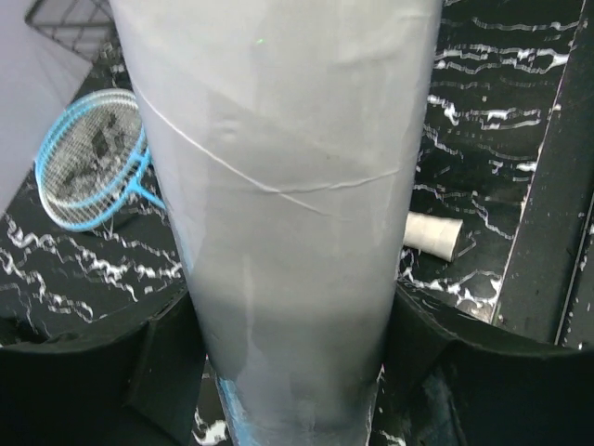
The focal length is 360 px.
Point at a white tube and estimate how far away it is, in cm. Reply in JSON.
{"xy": [430, 234], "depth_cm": 27.6}
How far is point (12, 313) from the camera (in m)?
0.485
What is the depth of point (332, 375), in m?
0.100
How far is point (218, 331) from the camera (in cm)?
10.0
